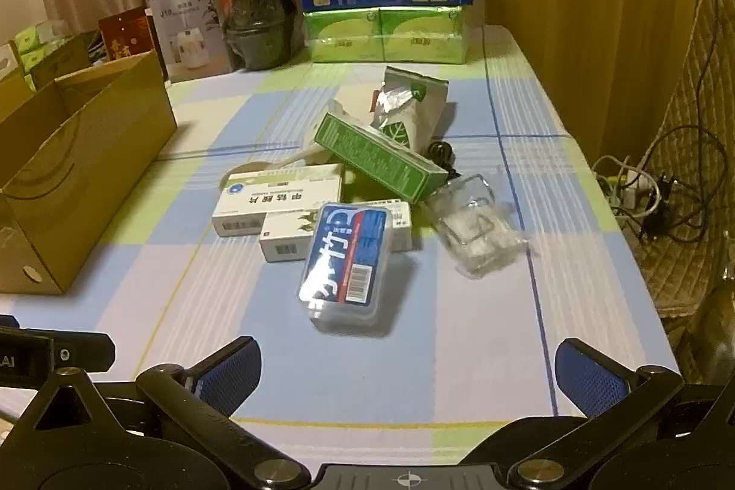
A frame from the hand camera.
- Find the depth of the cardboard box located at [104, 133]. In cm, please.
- It's about 41.8 cm away.
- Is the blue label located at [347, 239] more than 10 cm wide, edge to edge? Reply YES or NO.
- NO
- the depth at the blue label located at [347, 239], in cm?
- Roughly 31.8 cm from the viewpoint.
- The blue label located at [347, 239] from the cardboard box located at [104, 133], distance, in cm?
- Approximately 33.9 cm.
